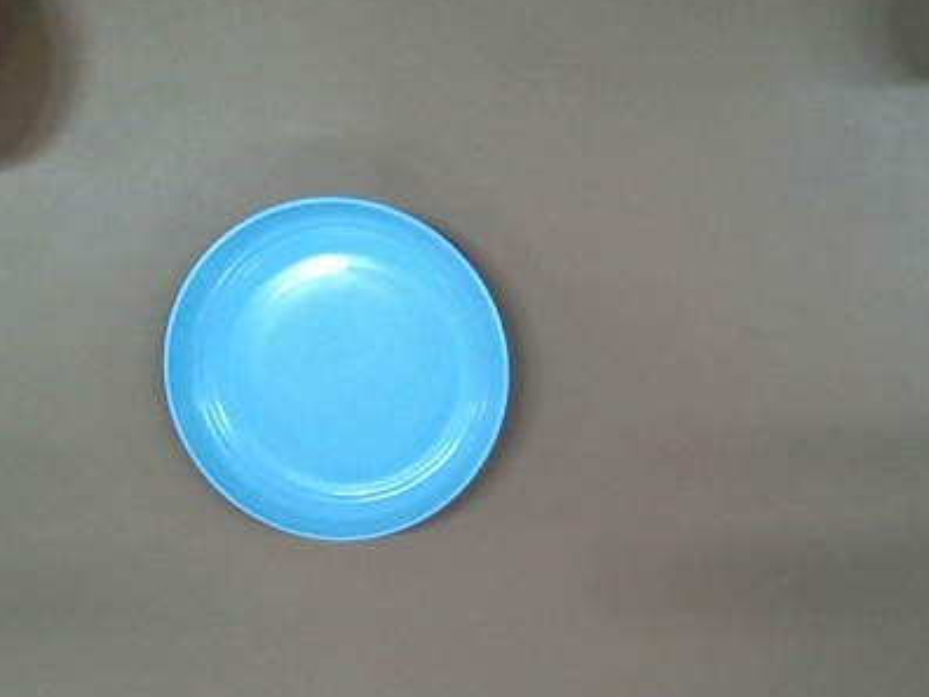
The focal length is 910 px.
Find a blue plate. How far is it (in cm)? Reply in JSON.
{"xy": [334, 341], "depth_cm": 53.2}
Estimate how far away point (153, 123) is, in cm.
52.0
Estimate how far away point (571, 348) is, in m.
0.534
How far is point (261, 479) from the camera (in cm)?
54.2
